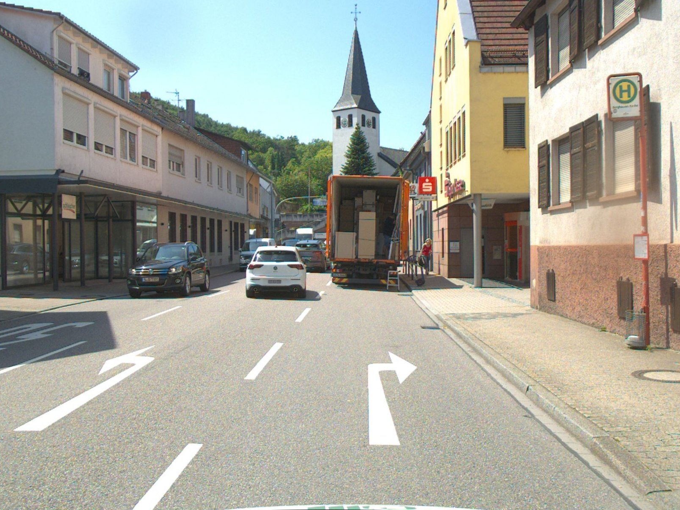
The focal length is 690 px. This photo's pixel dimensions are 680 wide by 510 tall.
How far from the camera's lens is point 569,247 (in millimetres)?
13733

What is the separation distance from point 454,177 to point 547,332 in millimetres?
16447

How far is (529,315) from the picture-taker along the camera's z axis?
1430 cm

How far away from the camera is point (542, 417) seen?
6.47m

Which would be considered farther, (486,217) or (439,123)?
(439,123)

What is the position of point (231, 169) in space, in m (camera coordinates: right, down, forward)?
(-7.48, -5.64, 47.15)

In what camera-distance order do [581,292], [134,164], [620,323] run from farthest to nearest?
[134,164]
[581,292]
[620,323]

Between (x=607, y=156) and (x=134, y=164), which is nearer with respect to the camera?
(x=607, y=156)

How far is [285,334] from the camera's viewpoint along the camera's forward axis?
474 inches

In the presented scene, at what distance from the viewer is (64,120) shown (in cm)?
2284

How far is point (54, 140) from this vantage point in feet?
72.6

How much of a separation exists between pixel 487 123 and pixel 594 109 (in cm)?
1126

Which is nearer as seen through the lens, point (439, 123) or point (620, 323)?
point (620, 323)

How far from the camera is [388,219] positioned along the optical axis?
1065 inches

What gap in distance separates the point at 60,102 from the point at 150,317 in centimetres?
1101

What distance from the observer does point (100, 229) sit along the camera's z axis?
29.6m

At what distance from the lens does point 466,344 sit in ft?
37.0

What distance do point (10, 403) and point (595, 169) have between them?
1002 cm

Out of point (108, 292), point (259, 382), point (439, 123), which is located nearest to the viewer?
point (259, 382)

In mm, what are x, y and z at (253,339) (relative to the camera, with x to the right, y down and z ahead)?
(-1437, 1327, 11295)

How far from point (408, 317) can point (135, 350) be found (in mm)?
6805

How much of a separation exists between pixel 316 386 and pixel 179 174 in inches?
1175

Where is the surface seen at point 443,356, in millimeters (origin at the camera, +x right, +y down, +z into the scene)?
(1487, 1396, 9939)
